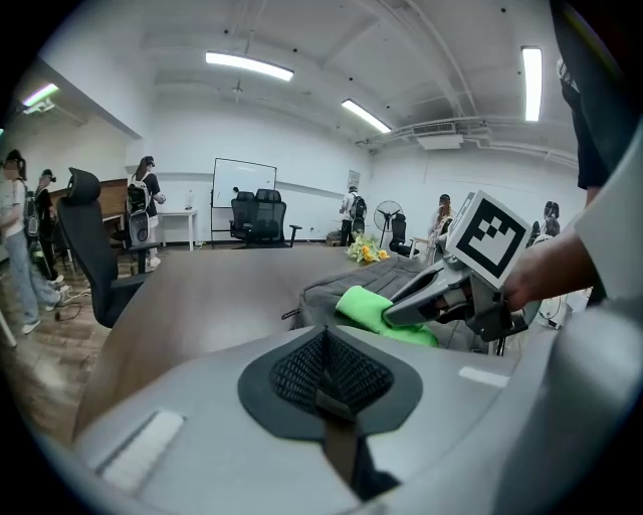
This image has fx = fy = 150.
<question>Please tell me the depth of the point at x=283, y=174 as seen from the camera. (in feet)</question>
<answer>Along the camera's viewing axis, the point at x=283, y=174 is 10.1 feet out.</answer>
<question>please estimate depth for the point at x=361, y=326
(in feet)</question>
<answer>The point at x=361, y=326 is at a depth of 0.7 feet.</answer>
<question>Find the distance between the point at x=284, y=208 and the camera. (in feet)</question>
<answer>Along the camera's viewing axis, the point at x=284, y=208 is 6.4 feet out.</answer>
<question>What distance is the point at x=254, y=221 from the camera at, in feet?</question>
<answer>The z-distance from the camera to the point at x=254, y=221 is 5.8 feet.</answer>
<question>I'd like to know the distance between the point at x=254, y=221 and the point at x=284, y=208. (in feet)</question>
<answer>Straight-line distance, the point at x=254, y=221 to the point at x=284, y=208: 1.4 feet.</answer>
<question>Tell me the distance between the camera and the point at x=277, y=226. (in feet)</question>
<answer>The estimated depth of the point at x=277, y=226 from the camera is 6.3 feet.</answer>
<question>Tell me how far into the scene the point at x=362, y=254 sits, measured from the camera. (in feet)</question>
<answer>The point at x=362, y=254 is at a depth of 2.3 feet.</answer>
